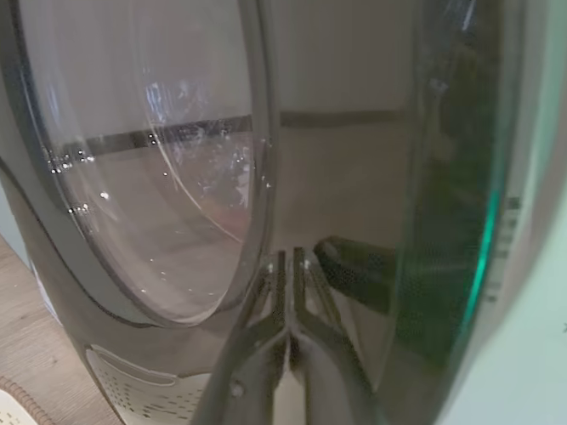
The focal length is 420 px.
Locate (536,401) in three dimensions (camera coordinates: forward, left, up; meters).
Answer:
(0.145, -0.089, -0.066)

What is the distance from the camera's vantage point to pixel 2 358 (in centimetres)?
62.6

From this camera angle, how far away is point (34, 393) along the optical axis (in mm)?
587

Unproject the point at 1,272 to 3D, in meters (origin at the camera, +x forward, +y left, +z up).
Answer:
(0.766, 0.525, -0.112)

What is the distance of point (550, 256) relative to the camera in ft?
0.405

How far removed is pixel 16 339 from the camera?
0.656m

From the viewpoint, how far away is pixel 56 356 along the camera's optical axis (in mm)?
642

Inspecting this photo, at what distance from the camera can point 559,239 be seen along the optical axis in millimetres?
120

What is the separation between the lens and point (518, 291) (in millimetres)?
132

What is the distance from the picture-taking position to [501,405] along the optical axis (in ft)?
0.506

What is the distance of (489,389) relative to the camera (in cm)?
15.6
